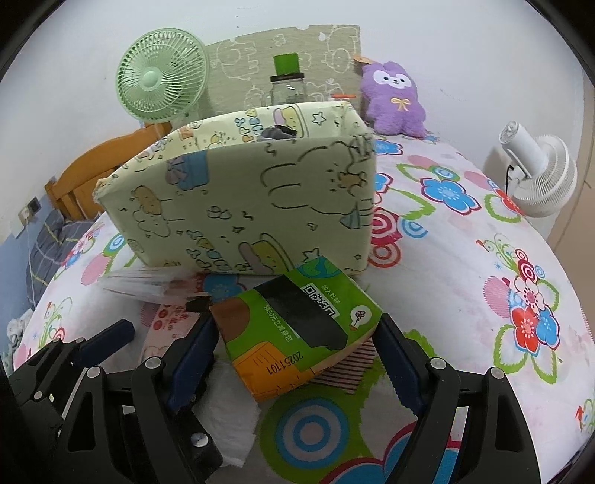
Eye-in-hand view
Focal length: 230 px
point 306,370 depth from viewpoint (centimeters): 8.4
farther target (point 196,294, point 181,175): point 196,294
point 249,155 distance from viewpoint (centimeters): 10.0
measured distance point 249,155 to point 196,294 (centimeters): 11.4
